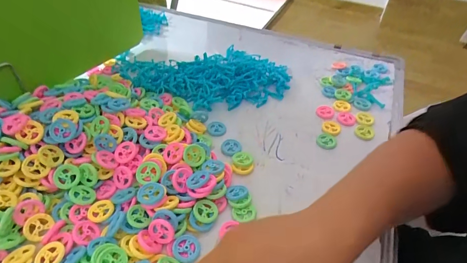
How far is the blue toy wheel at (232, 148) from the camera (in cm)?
44.6
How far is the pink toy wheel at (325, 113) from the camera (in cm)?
51.3
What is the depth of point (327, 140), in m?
0.460
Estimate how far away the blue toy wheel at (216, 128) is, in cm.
47.6
